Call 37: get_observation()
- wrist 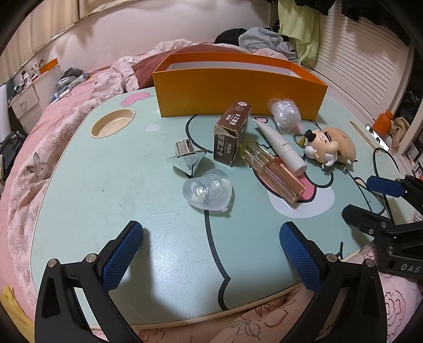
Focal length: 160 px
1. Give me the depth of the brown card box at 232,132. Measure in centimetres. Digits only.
12.4
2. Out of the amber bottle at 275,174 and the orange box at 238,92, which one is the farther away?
orange box
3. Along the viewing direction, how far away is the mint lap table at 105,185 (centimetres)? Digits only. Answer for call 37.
14.1
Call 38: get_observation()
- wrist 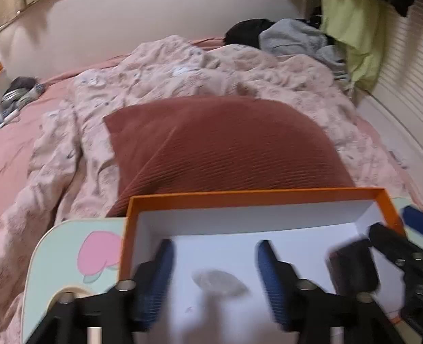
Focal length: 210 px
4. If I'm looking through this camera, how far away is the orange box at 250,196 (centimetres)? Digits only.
16.3
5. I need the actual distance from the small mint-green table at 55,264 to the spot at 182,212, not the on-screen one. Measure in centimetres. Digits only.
16.5
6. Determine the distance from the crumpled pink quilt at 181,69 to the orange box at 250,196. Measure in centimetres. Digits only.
33.6
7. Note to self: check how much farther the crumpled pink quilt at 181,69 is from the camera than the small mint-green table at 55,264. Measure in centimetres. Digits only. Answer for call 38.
22.2
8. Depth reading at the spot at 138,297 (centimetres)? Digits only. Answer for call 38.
6.7
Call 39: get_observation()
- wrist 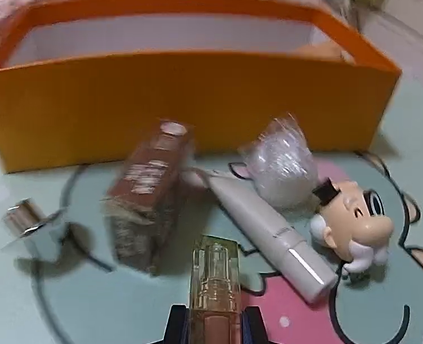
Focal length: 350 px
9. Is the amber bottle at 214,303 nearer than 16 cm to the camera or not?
yes
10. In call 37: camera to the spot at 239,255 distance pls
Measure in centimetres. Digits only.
10.5
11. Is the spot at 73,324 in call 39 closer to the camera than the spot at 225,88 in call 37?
yes
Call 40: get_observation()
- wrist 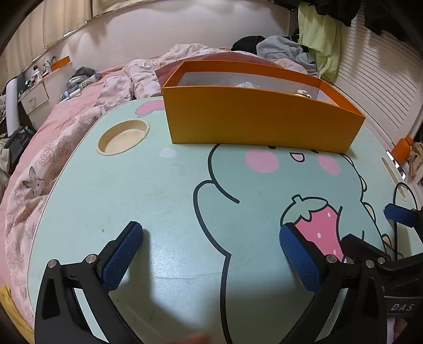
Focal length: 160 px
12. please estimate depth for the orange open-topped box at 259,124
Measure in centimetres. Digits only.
15.1
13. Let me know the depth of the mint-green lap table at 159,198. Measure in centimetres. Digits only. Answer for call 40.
13.1
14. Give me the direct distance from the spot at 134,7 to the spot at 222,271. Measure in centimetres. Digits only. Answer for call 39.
21.8
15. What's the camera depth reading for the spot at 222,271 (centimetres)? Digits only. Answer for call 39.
12.7
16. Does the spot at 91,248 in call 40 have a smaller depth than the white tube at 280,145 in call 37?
yes
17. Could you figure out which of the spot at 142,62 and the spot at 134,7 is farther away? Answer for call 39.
spot at 134,7
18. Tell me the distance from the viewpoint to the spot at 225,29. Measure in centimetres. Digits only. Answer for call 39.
27.2
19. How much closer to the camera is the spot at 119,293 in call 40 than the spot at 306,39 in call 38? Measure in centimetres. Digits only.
67.5
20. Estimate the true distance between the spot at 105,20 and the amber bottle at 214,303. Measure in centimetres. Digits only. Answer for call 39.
23.1
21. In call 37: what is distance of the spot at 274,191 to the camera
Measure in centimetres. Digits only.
13.6
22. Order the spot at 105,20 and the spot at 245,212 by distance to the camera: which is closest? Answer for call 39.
spot at 245,212
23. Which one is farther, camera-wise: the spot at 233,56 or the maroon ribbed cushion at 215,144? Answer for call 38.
spot at 233,56
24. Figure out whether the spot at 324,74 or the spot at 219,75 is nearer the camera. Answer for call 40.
spot at 219,75
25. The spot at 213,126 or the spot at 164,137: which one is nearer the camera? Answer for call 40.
spot at 213,126
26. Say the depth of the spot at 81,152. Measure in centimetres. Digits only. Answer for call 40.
17.4
